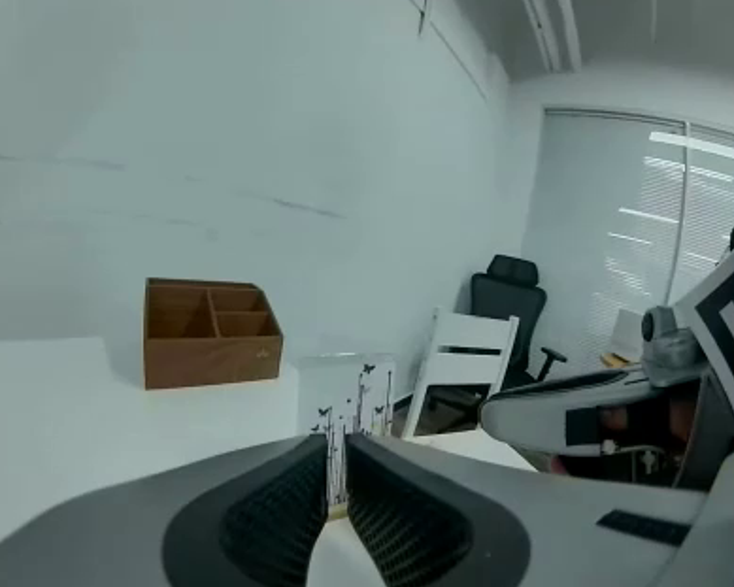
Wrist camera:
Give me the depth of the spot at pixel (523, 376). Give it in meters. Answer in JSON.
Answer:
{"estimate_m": 1.650}
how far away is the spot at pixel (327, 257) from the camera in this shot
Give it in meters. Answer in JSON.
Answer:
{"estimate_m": 0.965}
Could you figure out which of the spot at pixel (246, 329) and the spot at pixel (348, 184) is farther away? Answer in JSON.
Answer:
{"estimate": "spot at pixel (348, 184)"}
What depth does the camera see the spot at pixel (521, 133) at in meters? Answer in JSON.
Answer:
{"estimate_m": 1.954}
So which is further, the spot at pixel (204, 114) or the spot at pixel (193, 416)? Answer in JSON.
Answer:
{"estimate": "spot at pixel (204, 114)"}
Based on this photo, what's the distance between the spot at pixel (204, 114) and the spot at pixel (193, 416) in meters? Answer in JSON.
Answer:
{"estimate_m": 0.663}
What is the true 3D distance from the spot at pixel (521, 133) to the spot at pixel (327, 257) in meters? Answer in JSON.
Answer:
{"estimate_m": 2.035}
